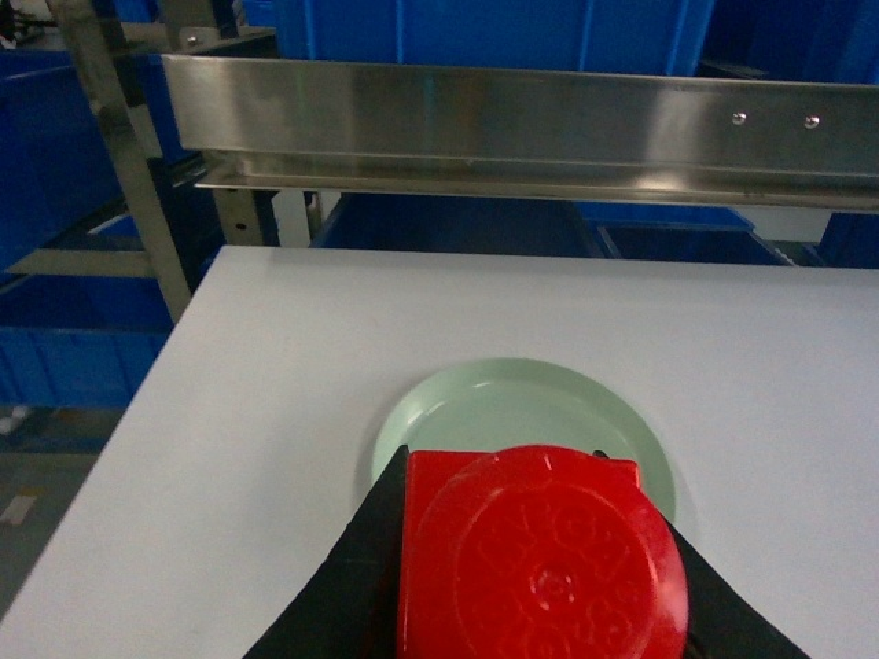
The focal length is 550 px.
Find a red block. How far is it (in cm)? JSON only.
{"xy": [537, 556], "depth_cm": 6.2}
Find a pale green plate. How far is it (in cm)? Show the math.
Position in the image: (515, 405)
Endpoints: (390, 413), (660, 446)
Apparent size = sqrt((660 - 390)**2 + (446 - 413)**2) = 272 px
Actual size ~ 18.1 cm
Distance = focal length * actual size / apparent size = 550 * 18.1 / 272 = 36.6 cm
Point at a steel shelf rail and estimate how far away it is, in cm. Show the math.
Position in the image: (523, 129)
Endpoints: (518, 196), (523, 71)
Apparent size = sqrt((523 - 518)**2 + (196 - 71)**2) = 125 px
Actual size ~ 9.3 cm
Distance = focal length * actual size / apparent size = 550 * 9.3 / 125 = 40.9 cm
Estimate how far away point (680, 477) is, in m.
0.359
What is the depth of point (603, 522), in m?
0.060
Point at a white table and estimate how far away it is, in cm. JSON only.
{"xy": [274, 371], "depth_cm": 41.2}
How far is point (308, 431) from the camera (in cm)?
37.0
